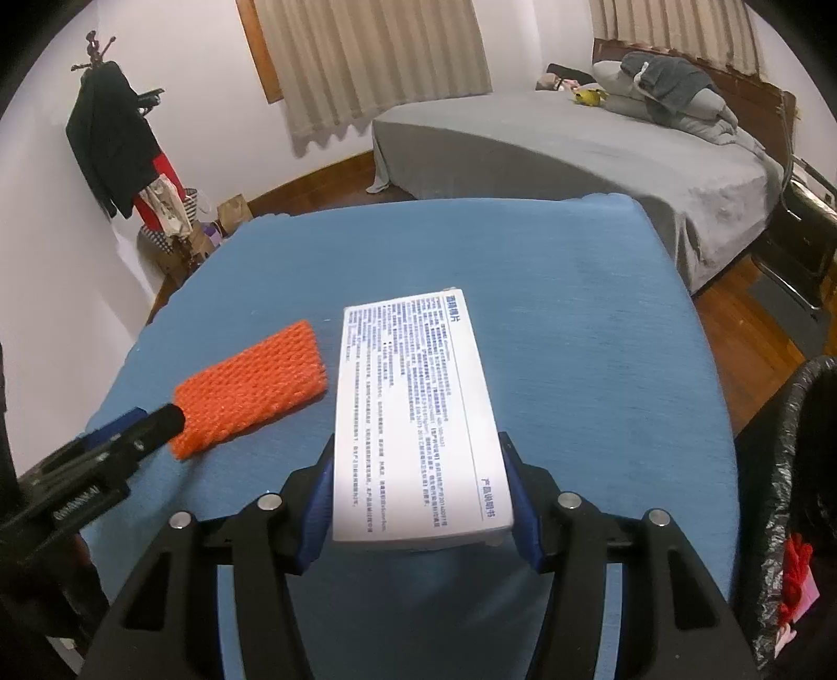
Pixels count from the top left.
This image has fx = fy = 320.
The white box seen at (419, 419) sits 11cm from the camera.
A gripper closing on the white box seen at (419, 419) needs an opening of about 5cm.
